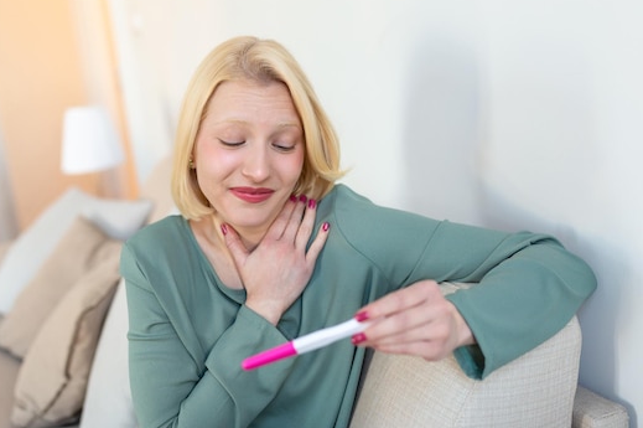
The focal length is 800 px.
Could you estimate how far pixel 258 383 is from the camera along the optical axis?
114 cm

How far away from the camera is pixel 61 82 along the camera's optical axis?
14.9ft

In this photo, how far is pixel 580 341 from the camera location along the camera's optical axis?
1087 mm

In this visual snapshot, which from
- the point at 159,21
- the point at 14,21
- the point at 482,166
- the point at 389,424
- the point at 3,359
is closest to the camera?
the point at 389,424

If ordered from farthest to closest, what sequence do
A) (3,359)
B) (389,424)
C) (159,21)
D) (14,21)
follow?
(14,21) → (159,21) → (3,359) → (389,424)

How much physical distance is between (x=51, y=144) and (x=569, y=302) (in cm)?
402

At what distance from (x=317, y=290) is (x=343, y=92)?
70 centimetres

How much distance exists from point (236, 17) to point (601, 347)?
4.94ft

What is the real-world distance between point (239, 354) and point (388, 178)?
675 millimetres

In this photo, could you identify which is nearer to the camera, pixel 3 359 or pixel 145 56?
pixel 3 359

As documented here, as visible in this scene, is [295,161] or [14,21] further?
[14,21]

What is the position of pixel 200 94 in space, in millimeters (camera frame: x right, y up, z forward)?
(-181, 178, 1186)

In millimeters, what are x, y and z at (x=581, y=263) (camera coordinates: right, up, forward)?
(364, -69, 1117)

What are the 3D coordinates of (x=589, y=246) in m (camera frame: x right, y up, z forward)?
(0.39, -0.05, 1.16)

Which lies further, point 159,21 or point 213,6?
point 159,21

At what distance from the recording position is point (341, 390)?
125 cm

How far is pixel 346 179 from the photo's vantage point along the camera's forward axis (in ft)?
6.28

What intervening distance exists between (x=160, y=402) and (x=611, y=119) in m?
0.74

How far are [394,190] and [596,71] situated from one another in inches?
25.5

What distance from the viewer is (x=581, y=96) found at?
111 centimetres

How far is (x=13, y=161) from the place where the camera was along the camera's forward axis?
4.49 meters

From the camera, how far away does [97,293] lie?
1904mm

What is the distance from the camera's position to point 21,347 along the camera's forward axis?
2.33 m
